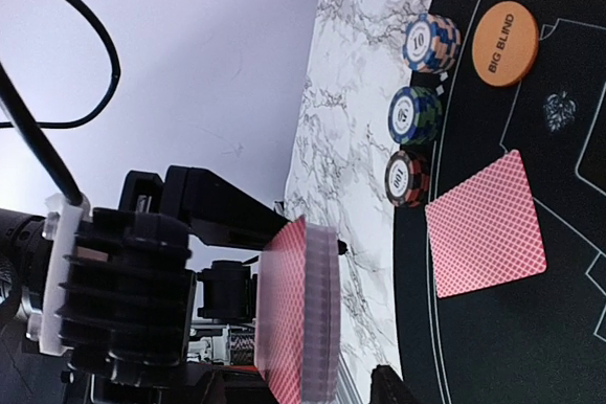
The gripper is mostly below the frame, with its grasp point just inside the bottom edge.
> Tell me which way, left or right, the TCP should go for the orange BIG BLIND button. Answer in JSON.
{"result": "right"}
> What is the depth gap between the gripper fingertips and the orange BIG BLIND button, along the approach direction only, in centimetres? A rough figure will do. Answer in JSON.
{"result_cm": 12}
